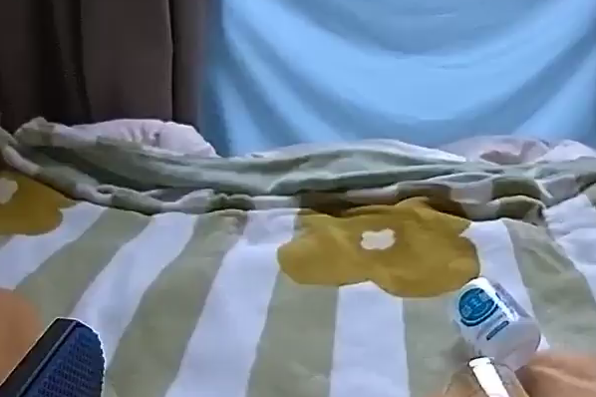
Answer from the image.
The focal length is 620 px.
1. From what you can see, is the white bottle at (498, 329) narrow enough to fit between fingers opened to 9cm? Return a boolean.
True
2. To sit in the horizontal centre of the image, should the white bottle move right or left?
Left
